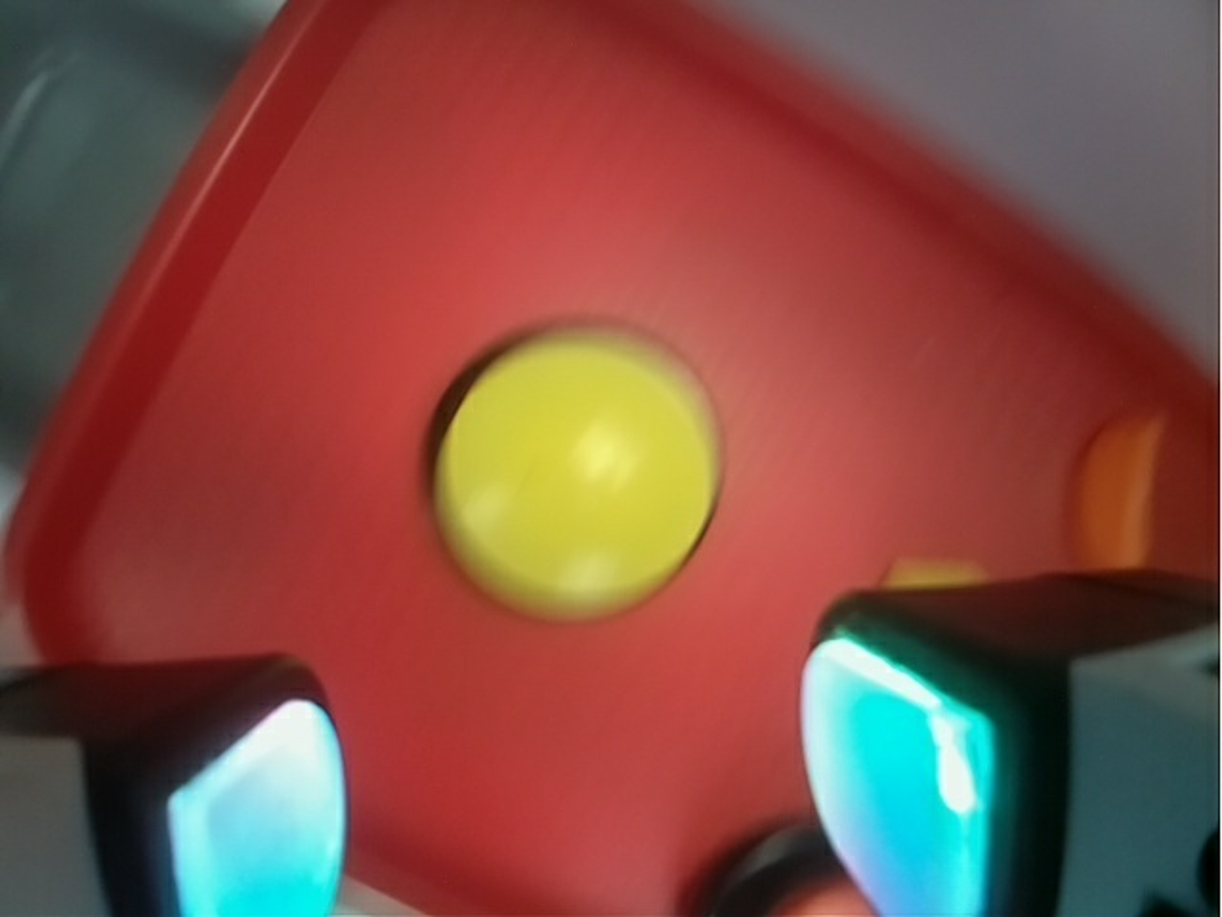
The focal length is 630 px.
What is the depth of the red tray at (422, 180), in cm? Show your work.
Physical span ≈ 30.4 cm
Edge pixels: (354, 867), (868, 121)
Apparent span = sqrt((868 - 354)^2 + (867 - 121)^2) = 906 px
Distance from the camera = focal length * physical span / apparent span = 630 * 30.4 / 906 = 21.1 cm
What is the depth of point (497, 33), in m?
0.194
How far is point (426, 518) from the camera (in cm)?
19.7
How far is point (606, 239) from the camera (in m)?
0.200
